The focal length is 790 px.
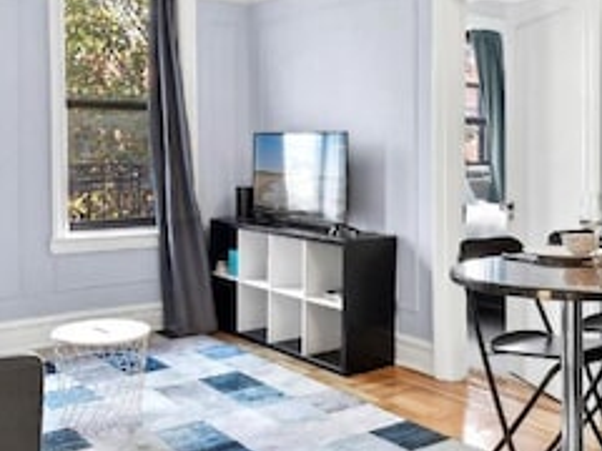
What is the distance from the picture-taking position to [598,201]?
3511mm

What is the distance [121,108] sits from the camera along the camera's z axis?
5369mm

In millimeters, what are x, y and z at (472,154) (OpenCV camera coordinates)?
(1453, -614, 6581)

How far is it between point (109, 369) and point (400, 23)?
258 cm

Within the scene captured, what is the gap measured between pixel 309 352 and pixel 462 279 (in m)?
2.61

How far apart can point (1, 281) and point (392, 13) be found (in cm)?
286

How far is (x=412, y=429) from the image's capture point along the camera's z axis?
11.9 ft

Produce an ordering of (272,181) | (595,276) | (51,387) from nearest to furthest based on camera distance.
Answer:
(595,276)
(51,387)
(272,181)

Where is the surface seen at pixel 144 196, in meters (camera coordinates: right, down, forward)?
(-1.09, -0.21, 5.53)

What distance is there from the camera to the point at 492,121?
21.2 feet

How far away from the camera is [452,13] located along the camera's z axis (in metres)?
4.26

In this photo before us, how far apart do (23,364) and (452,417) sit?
2129 millimetres

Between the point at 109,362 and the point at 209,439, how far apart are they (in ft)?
3.38

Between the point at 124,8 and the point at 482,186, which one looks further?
the point at 482,186

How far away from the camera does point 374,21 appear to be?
4.71 meters

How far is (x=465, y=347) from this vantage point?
4446 millimetres

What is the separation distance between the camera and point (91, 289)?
5203mm

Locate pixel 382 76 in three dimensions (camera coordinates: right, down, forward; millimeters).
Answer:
(496, -910, 4698)

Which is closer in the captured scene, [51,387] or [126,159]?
[51,387]

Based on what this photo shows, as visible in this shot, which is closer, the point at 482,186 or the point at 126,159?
the point at 126,159

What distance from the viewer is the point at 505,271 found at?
2392 mm

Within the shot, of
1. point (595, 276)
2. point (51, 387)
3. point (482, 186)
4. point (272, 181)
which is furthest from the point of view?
point (482, 186)

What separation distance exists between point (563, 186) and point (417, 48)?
116cm
